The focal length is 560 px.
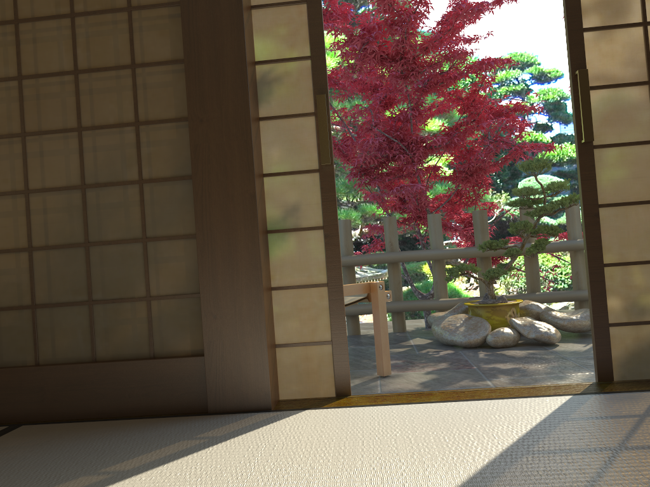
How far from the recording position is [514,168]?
27.7 ft

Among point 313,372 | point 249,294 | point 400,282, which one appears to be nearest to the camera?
point 249,294

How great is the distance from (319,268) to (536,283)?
3061 mm

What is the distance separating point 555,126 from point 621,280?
21.8 feet

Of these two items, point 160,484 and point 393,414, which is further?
point 393,414

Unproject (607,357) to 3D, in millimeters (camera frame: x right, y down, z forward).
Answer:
(1172, 476, 2338)

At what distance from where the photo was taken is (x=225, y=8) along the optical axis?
2.30m

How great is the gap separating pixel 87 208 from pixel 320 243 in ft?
3.33

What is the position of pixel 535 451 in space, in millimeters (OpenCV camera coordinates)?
(593, 586, 1585)

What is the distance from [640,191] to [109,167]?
225 centimetres

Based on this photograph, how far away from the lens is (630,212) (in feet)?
7.73

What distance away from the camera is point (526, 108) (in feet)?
19.1

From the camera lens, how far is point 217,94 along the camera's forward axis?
2293 millimetres

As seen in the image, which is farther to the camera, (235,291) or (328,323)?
(328,323)

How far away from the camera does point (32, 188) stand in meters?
2.44

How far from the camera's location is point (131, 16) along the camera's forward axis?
2422 millimetres

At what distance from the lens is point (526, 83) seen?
8.42 m

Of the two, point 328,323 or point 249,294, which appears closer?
point 249,294

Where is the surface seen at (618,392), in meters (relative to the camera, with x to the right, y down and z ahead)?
(1.10, 0.56, 2.12)

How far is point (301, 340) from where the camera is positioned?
2450 millimetres

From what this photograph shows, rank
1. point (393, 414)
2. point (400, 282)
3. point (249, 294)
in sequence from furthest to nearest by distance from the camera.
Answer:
point (400, 282) → point (249, 294) → point (393, 414)

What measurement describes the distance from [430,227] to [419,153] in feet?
2.36

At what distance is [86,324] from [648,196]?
2437 mm
